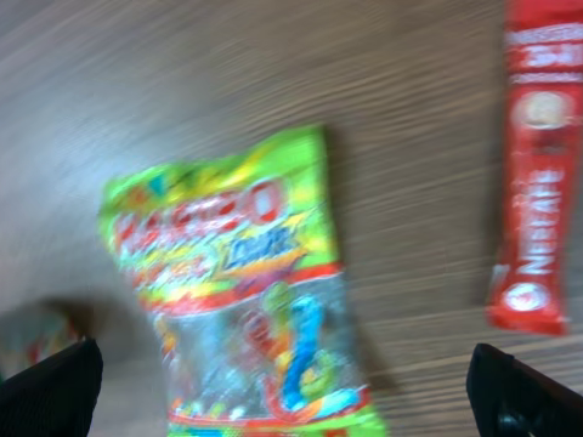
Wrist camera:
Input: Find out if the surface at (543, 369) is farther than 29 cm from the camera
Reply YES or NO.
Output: NO
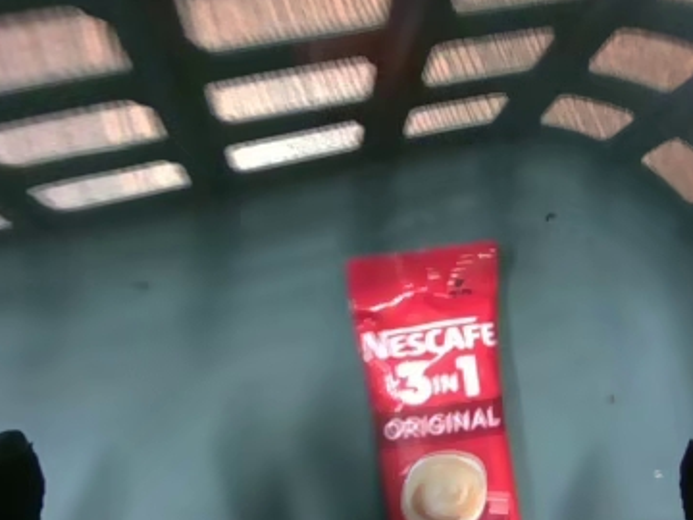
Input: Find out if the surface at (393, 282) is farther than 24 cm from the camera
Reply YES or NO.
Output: NO
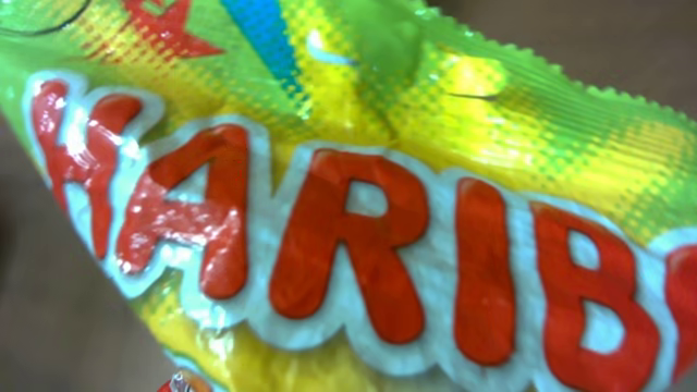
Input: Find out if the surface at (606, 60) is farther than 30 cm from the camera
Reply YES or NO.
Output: NO
